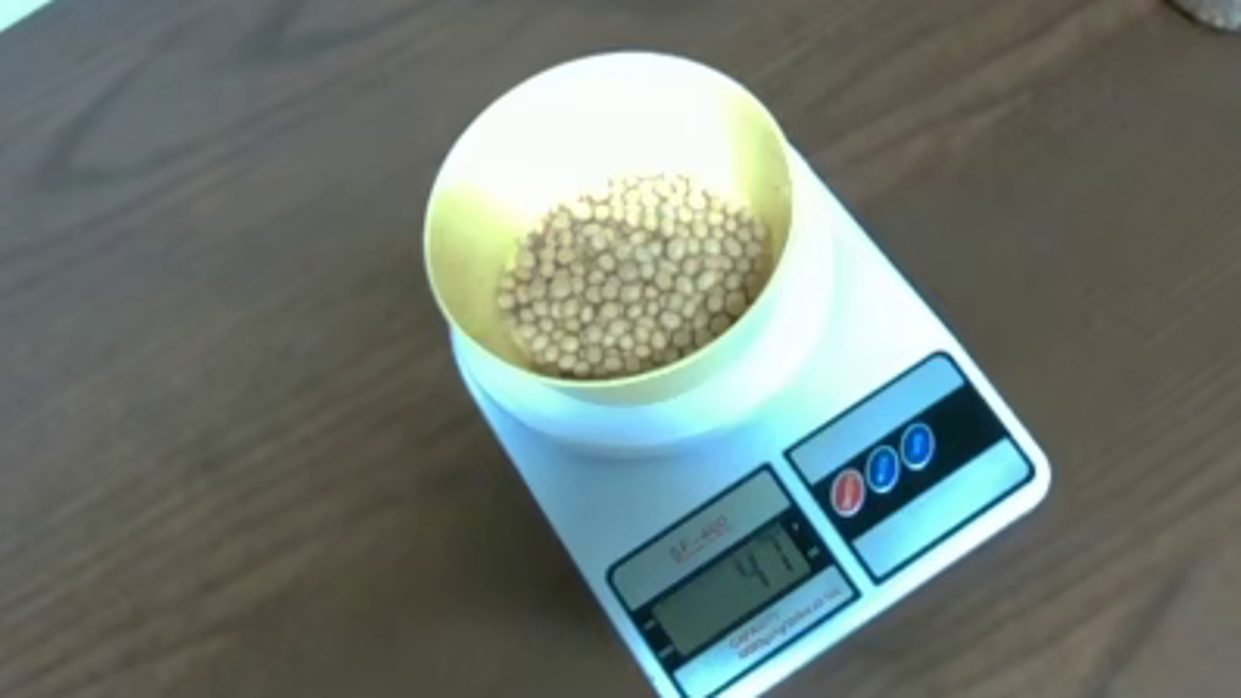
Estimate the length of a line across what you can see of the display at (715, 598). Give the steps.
Real size ~ 5.3 cm
Opposite edges: (665, 633), (796, 544)
Size in the image = sqrt((796 - 665)**2 + (633 - 544)**2) = 158 px
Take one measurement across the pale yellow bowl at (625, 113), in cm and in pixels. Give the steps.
Real size ~ 11.7 cm
Opposite edges: (429, 208), (786, 243)
Size in the image = sqrt((786 - 429)**2 + (243 - 208)**2) = 359 px
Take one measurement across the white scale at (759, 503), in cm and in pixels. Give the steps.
Real size ~ 15.2 cm
Opposite edges: (564, 547), (928, 305)
Size in the image = sqrt((928 - 564)**2 + (547 - 305)**2) = 437 px
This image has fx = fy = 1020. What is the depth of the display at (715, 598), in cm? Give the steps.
Depth = focal length * real size / size in the image = 1020 * 5.3 / 158 = 34.2 cm
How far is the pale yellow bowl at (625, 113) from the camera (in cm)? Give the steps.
Depth = focal length * real size / size in the image = 1020 * 11.7 / 359 = 33.2 cm
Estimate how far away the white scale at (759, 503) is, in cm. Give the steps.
Depth = focal length * real size / size in the image = 1020 * 15.2 / 437 = 35.5 cm
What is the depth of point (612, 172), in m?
0.357
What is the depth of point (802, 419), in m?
0.350
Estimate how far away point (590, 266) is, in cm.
34.7
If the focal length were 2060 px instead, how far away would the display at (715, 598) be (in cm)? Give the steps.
Depth = focal length * real size / size in the image = 2060 * 5.3 / 158 = 69.1 cm
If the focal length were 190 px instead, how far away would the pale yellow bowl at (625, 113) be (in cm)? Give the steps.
Depth = focal length * real size / size in the image = 190 * 11.7 / 359 = 6.2 cm
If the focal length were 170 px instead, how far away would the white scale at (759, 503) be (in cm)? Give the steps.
Depth = focal length * real size / size in the image = 170 * 15.2 / 437 = 5.9 cm
